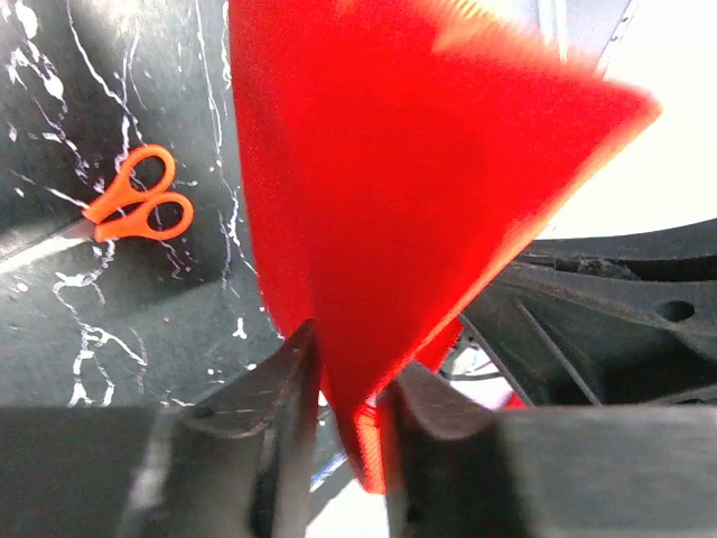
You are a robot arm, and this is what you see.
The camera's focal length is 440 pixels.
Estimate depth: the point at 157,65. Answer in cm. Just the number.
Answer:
19.3
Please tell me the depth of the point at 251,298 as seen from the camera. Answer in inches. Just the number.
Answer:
11.0
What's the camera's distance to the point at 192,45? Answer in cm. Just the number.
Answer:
20.2
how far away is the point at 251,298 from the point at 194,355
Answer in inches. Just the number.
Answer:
1.9
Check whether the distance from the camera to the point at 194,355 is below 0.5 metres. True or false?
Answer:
True.
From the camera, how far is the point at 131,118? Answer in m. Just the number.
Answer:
0.192
